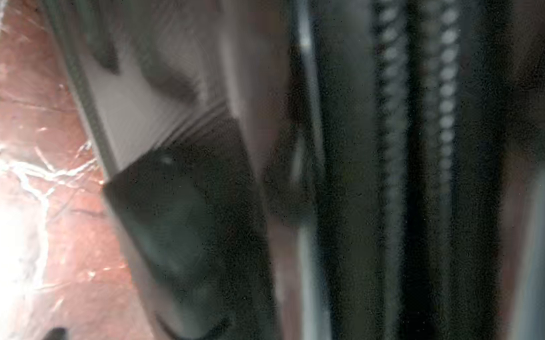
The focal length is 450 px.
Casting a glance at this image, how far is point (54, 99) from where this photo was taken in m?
0.136

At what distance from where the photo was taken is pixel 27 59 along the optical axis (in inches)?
4.92

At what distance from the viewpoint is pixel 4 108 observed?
0.125m

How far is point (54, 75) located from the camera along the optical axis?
133 millimetres

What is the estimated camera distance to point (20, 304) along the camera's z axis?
0.153 m
